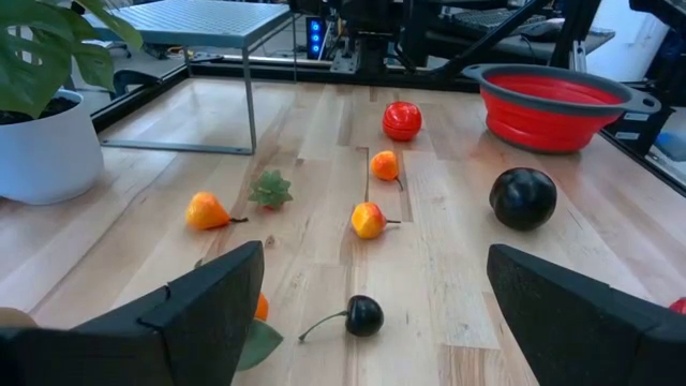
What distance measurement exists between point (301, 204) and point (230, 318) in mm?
264

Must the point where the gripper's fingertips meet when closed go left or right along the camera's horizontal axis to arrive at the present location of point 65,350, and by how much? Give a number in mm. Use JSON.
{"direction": "left", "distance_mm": 43}

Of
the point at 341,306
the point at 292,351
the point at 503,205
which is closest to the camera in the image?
the point at 292,351

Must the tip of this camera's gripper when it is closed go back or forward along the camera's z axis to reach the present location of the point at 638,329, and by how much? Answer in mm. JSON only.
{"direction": "back", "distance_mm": 51}

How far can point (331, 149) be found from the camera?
0.446 m

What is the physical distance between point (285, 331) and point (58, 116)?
277 millimetres

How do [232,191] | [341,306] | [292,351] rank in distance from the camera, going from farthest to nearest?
1. [232,191]
2. [341,306]
3. [292,351]

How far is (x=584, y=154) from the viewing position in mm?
464

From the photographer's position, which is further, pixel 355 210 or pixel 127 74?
pixel 127 74

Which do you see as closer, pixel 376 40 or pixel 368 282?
pixel 368 282

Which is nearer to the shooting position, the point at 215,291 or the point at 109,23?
the point at 215,291

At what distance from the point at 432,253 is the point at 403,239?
2.8 cm

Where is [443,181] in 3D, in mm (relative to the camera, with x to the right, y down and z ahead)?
(109, -16, 390)

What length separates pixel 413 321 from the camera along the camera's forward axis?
0.237 meters

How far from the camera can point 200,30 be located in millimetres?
365

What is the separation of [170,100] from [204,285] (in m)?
0.572

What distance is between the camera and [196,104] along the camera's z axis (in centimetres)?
54.6

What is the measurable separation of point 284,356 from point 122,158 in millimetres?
326

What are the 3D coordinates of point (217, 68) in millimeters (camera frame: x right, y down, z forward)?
(-254, -252, 680)

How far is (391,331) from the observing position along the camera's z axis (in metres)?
0.229

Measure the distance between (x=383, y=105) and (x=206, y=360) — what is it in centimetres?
55.3

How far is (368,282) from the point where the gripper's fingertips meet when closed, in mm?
159

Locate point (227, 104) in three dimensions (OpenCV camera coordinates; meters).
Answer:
(-0.188, -0.146, 0.551)

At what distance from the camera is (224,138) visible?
464mm

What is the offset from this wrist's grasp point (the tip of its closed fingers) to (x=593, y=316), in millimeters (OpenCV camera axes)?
(38, 5, -42)

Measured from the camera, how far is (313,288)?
25.8cm

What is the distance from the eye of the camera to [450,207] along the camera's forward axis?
352 millimetres
